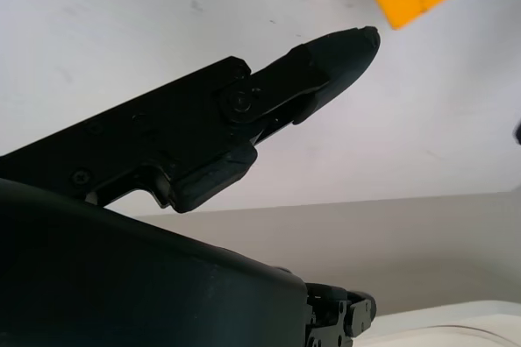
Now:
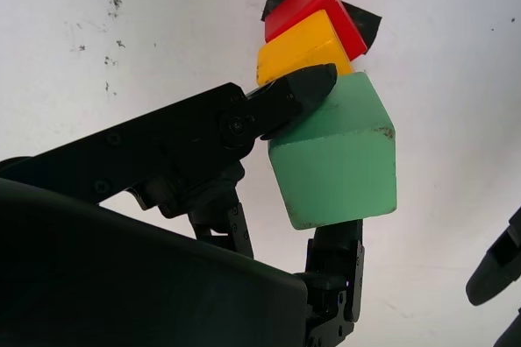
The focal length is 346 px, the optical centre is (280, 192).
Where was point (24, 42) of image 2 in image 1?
out of view
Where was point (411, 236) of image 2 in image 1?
[451, 87]
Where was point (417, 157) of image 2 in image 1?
[465, 12]
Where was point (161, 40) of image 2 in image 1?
out of view
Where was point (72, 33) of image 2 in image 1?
out of view
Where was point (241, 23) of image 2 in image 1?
out of view
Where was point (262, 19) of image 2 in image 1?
out of view
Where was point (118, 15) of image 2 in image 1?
out of view
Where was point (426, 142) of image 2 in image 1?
out of view
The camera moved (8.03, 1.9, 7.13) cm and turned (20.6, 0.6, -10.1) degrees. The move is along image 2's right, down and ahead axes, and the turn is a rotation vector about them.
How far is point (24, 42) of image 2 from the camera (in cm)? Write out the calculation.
Match in image 1: out of view, so can't triangulate
Depth: about 25.9 cm
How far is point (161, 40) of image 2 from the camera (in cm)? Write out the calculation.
Match in image 1: out of view, so can't triangulate
Depth: about 26.0 cm
